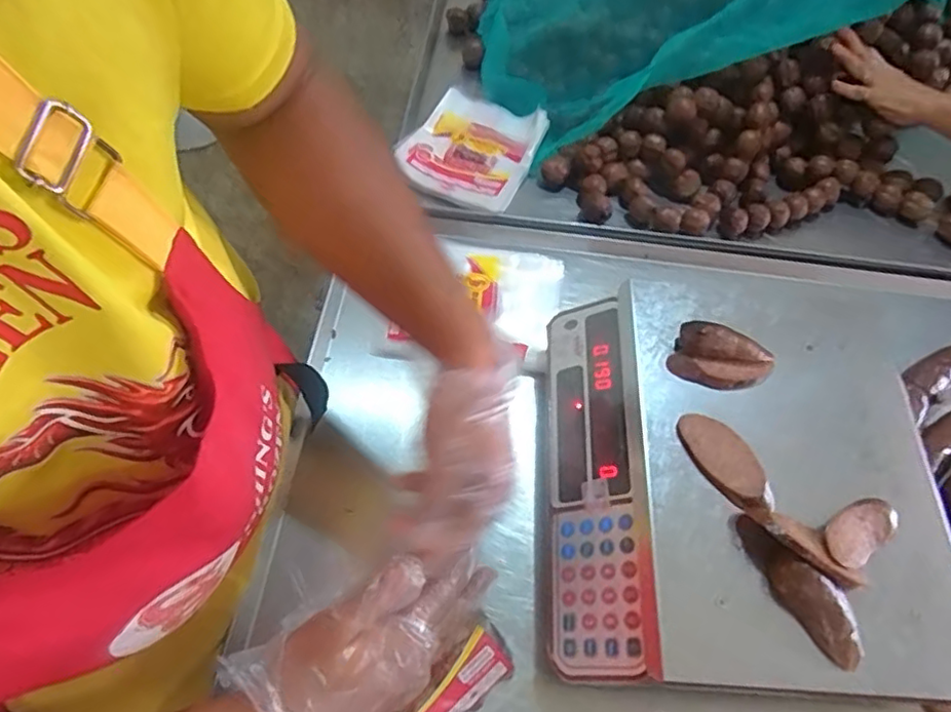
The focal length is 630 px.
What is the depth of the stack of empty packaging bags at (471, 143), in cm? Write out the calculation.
Opposite edges: (399, 142), (517, 189)
True size: about 16.6 cm
Size in the image = sqrt((517 - 399)^2 + (189 - 142)^2) = 127 px
Distance from the camera = focal length * true size / size in the image = 630 * 16.6 / 127 = 82.3 cm
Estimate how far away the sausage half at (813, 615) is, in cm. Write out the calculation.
Opposite edges: (775, 557), (862, 657)
True size: about 9.9 cm
Size in the image = sqrt((862 - 775)^2 + (657 - 557)^2) = 133 px
Distance from the camera = focal length * true size / size in the image = 630 * 9.9 / 133 = 46.9 cm
